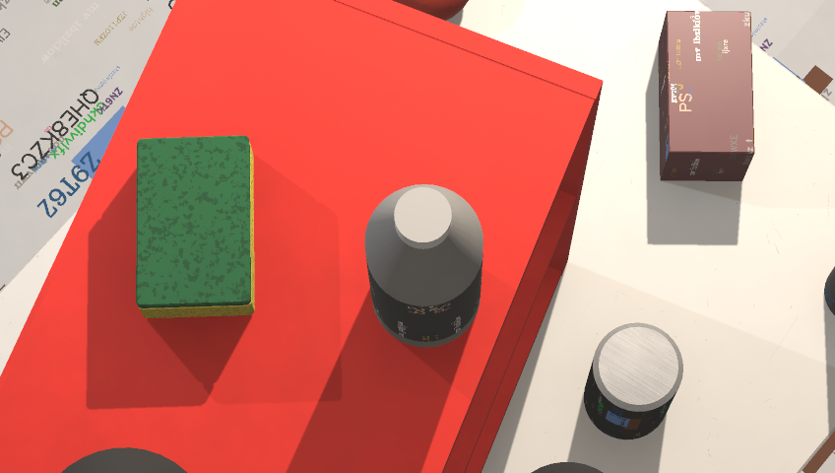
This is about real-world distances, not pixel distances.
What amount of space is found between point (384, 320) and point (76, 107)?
4.199 ft

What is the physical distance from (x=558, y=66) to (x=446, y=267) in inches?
8.72

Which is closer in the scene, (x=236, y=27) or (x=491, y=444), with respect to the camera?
(x=236, y=27)

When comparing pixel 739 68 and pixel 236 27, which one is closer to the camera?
pixel 236 27

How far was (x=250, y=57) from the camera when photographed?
1.370 metres

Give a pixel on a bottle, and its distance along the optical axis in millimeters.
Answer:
(424, 264), 1187 millimeters

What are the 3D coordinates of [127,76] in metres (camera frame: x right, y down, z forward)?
(-0.327, -0.180, 2.522)

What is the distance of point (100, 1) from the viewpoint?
8.354 ft

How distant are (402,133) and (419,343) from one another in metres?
0.133

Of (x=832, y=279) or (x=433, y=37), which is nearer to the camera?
(x=433, y=37)

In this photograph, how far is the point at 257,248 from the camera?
52.67 inches

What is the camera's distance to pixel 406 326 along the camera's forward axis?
50.27 inches

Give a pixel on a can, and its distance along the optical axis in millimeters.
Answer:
[632, 380], 1625 millimeters

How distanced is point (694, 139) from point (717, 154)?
21mm

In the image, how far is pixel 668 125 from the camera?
5.669ft

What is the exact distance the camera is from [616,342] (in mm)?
1632

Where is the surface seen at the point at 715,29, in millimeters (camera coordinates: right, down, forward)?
(232, -162, 1746)

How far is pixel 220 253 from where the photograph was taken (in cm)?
130.4

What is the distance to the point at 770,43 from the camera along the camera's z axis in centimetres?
252.2
